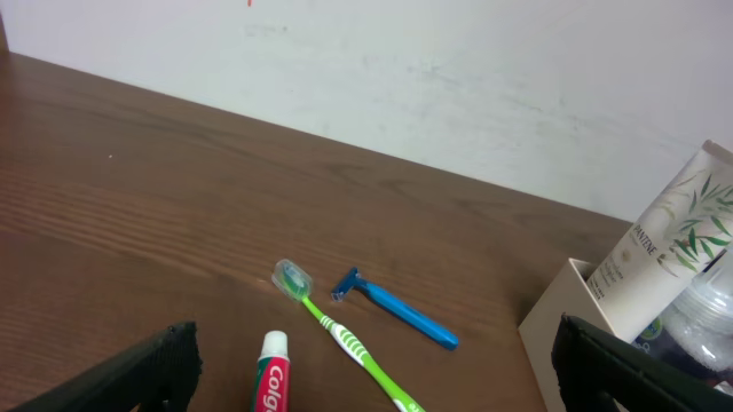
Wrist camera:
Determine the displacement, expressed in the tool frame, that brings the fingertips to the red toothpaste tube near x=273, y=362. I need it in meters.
left: 0.062 meters; down: 0.123 meters; forward: 0.100 meters

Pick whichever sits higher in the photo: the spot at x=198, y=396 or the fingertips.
the fingertips

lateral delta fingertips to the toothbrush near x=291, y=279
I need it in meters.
left: 0.066 meters

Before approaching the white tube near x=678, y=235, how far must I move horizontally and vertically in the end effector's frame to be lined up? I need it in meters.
right: 0.202 meters; down: 0.050 meters

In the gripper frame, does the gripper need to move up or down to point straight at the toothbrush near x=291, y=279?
down

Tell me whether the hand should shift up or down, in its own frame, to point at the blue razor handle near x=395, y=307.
down

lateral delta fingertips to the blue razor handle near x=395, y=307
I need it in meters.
right: 0.023 meters

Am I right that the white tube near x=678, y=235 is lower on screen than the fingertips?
no

